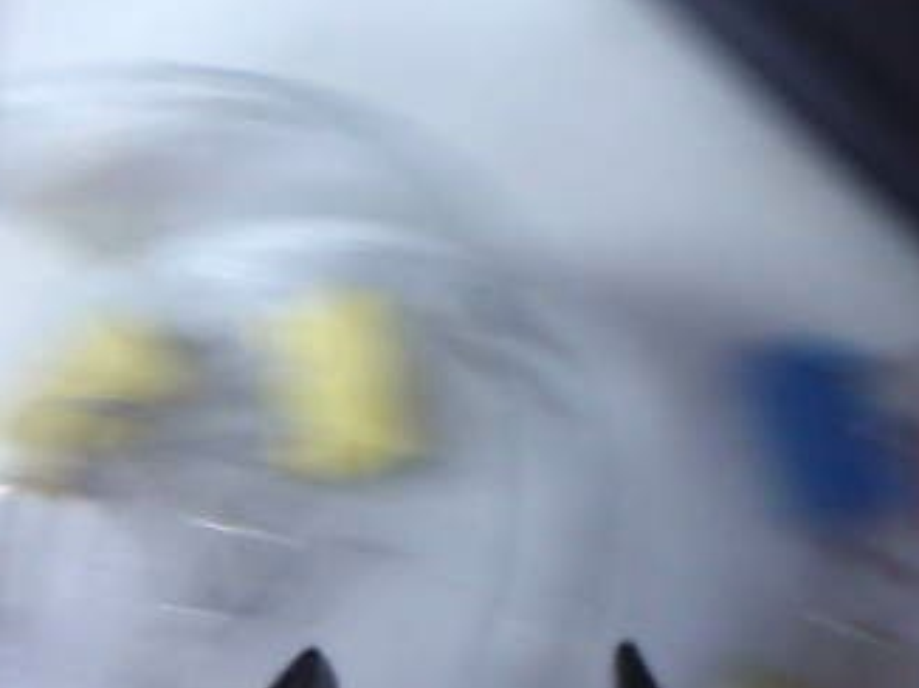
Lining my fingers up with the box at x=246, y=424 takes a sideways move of 4.6 cm left.
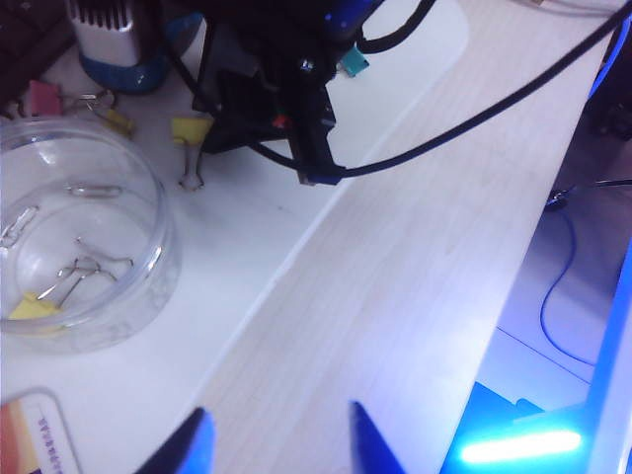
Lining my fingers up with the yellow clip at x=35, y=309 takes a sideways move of 13.8 cm left.
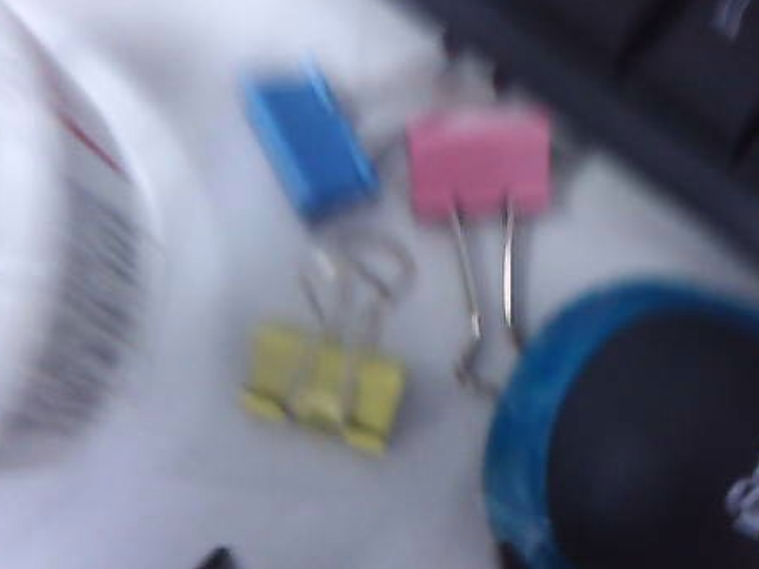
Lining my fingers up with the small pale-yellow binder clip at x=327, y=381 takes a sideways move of 1.1 cm left.
